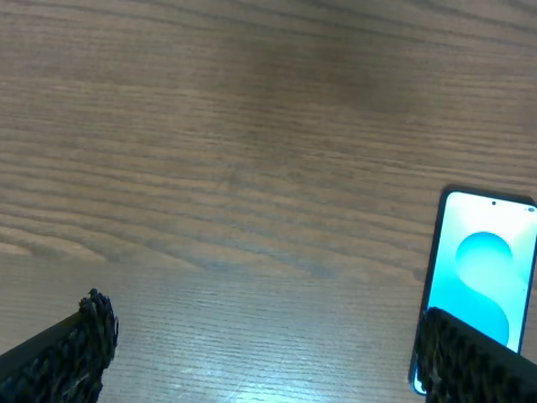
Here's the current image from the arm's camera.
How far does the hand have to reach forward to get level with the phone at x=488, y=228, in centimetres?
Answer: 16.7 cm from the fingertips.
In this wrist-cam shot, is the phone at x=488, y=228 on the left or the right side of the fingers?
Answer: Going by the photo, right.
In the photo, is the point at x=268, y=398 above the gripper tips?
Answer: No.
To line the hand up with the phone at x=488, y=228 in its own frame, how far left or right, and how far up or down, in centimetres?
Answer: Go 17.0 cm to the right and 6.7 cm down.
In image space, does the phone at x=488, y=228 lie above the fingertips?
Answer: Yes.
